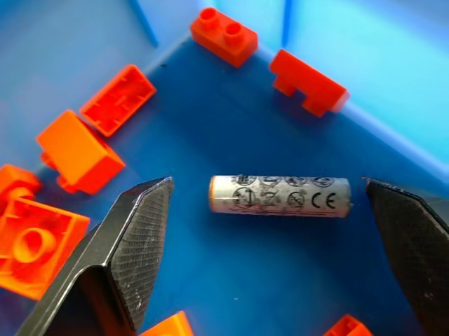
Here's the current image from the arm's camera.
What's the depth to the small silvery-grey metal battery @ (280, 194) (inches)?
4.1
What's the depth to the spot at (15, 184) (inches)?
5.0
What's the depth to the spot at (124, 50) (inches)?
5.5
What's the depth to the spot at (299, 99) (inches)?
5.2
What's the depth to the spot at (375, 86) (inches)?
4.2
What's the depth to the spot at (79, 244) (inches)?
2.4
